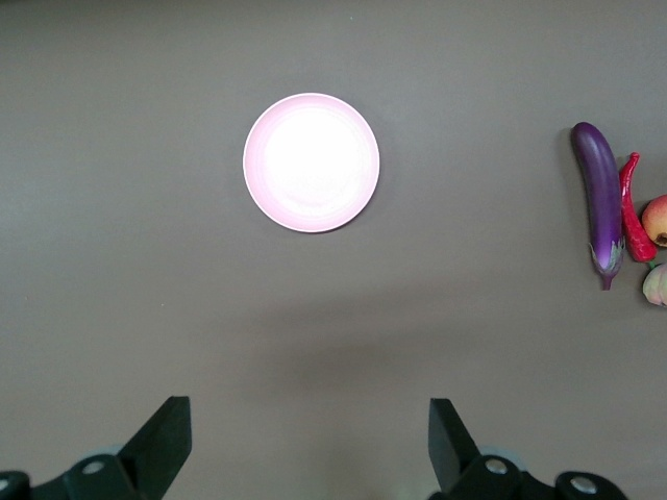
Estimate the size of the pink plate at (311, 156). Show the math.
True span: about 19.9 cm
Edges: (311, 93), (311, 231)
Apparent span = 231 - 93 = 138 px
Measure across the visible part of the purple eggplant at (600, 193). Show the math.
True span: about 22.1 cm
Edges: (588, 123), (615, 274)
Apparent span = sqrt((615 - 588)^2 + (274 - 123)^2) = 153 px
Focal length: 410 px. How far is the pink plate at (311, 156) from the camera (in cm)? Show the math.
Distance = focal length * true span / apparent span = 410 * 19.9 / 138 = 59.1 cm
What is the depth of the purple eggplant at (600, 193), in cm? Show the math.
Distance = focal length * true span / apparent span = 410 * 22.1 / 153 = 59.2 cm
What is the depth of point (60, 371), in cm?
66.3
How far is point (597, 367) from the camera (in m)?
0.63
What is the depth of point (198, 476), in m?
0.68
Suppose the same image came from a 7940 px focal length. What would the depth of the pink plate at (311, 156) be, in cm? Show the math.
Distance = focal length * true span / apparent span = 7940 * 19.9 / 138 = 1145.0 cm
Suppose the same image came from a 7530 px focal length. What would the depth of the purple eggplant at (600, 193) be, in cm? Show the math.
Distance = focal length * true span / apparent span = 7530 * 22.1 / 153 = 1087.7 cm
